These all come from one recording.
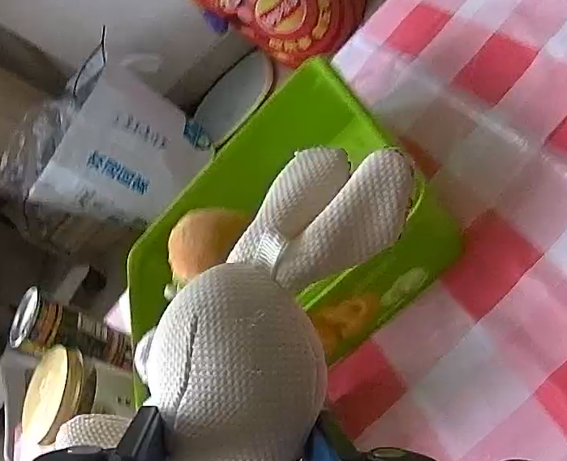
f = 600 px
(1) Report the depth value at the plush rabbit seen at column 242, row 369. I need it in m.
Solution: 0.121
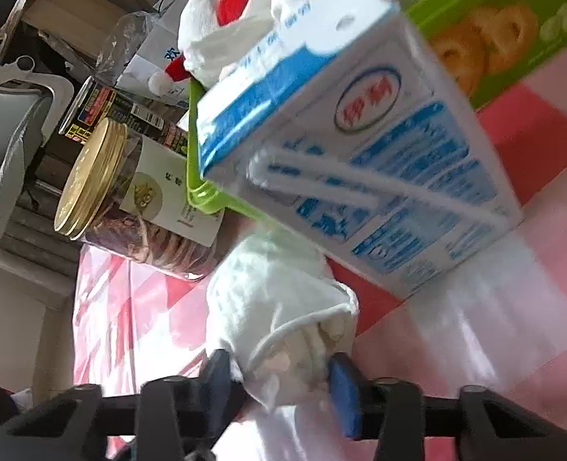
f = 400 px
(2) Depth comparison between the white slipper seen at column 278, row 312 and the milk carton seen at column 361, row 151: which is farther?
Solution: white slipper
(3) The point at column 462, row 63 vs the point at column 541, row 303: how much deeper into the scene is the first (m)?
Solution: 0.031
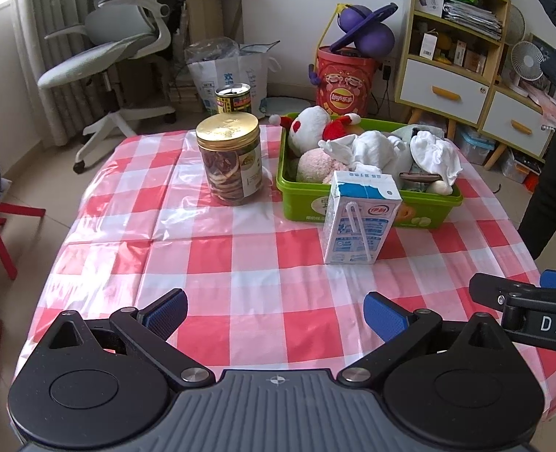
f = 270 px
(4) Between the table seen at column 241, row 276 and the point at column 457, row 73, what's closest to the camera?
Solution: table seen at column 241, row 276
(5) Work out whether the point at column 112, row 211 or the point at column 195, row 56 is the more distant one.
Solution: point at column 195, row 56
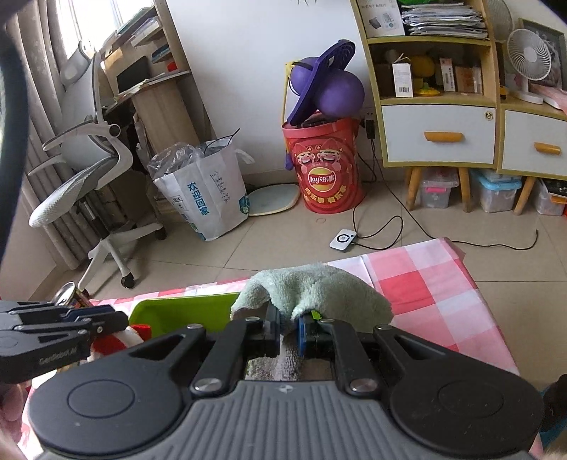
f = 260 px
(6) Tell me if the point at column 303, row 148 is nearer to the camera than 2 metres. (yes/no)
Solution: yes
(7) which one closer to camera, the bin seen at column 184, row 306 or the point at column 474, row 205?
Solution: bin seen at column 184, row 306
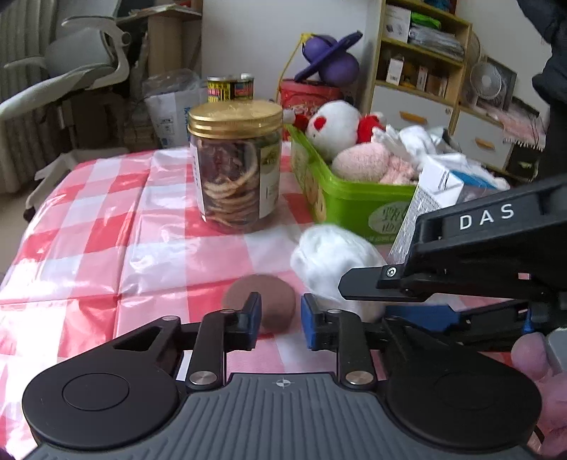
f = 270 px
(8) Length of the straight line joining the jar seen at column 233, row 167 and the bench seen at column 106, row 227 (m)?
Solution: 0.159
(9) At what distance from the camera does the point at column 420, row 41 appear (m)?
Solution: 0.681
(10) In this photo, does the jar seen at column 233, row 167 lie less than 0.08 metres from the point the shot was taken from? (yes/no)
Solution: no
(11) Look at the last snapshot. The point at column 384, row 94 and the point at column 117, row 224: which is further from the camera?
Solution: point at column 384, row 94
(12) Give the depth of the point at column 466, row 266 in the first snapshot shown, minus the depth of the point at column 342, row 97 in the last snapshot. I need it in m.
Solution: -0.693
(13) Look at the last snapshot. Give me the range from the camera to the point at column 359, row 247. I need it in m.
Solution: 0.166
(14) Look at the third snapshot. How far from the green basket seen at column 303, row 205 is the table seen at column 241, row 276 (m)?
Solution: 0.116
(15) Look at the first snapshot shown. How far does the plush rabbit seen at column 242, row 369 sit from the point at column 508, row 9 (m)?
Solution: 0.410
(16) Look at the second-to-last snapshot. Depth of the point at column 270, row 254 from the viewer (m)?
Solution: 0.917
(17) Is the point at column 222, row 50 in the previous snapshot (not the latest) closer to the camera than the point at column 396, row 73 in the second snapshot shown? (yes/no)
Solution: no
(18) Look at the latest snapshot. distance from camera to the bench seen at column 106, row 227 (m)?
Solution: 0.237
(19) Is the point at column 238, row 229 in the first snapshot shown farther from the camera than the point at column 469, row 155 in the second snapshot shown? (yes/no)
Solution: yes
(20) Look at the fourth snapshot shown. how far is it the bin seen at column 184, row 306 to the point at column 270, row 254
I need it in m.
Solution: 0.641
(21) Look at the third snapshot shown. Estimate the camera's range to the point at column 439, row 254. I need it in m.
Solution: 0.323
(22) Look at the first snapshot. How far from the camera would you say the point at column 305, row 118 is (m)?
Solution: 0.495
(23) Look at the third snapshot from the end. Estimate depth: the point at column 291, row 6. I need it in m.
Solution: 1.002
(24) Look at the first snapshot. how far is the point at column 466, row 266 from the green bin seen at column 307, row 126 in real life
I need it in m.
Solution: 0.204
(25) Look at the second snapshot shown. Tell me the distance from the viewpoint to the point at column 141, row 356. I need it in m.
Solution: 0.304
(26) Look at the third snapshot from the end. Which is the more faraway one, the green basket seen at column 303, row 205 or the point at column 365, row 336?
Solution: green basket seen at column 303, row 205
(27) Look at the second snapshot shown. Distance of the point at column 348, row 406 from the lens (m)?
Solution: 0.097
